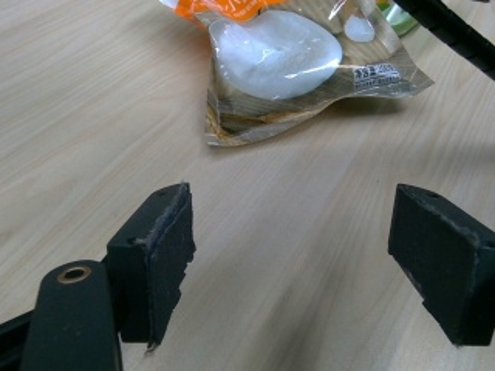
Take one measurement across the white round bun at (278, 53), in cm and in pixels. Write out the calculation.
True size ≈ 8.1 cm
Opposite edges: (217, 65), (337, 43)
Apparent size = √((337 − 217)² + (65 − 43)²) = 122 px
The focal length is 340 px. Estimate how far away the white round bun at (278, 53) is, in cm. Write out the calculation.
Distance from the camera = focal length × true size ÷ apparent size = 340 × 8.1 ÷ 122 = 22.6 cm
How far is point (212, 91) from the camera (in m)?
0.212
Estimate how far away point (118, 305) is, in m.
0.069
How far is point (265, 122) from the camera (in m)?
0.212
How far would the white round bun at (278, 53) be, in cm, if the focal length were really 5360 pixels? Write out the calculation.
Distance from the camera = focal length × true size ÷ apparent size = 5360 × 8.1 ÷ 122 = 355.9 cm
